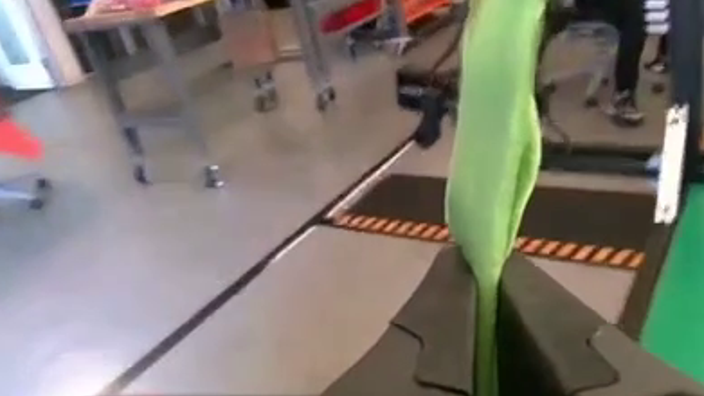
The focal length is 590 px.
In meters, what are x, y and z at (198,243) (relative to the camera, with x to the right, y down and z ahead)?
(-0.733, 0.221, 2.944)

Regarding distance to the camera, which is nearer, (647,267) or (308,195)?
(647,267)

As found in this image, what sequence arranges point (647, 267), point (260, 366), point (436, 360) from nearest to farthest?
point (436, 360) < point (647, 267) < point (260, 366)

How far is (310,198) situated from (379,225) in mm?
557

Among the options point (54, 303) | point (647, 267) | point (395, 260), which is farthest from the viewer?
point (54, 303)

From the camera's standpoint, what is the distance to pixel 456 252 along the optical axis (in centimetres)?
10.0

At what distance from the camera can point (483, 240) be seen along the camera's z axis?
0.307 feet

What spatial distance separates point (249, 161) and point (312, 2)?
1.439m

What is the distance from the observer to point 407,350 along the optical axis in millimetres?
68

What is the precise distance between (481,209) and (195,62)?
540.7 cm

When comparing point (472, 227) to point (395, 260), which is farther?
point (395, 260)

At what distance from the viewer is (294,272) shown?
8.167 feet

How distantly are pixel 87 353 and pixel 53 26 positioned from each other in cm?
402.0

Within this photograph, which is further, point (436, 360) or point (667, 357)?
point (667, 357)

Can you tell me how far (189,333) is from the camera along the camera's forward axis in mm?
2307

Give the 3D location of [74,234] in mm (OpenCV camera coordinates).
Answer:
(-1516, 200, 3404)

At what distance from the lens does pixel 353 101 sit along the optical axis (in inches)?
169.22

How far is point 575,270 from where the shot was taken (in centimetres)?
195.5

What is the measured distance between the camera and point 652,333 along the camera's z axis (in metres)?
0.535

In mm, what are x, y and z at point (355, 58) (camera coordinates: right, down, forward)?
(46, -1252, 5215)

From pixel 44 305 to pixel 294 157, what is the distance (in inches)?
59.36

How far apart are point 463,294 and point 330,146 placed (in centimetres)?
358.8

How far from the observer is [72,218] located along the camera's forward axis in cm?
362.6
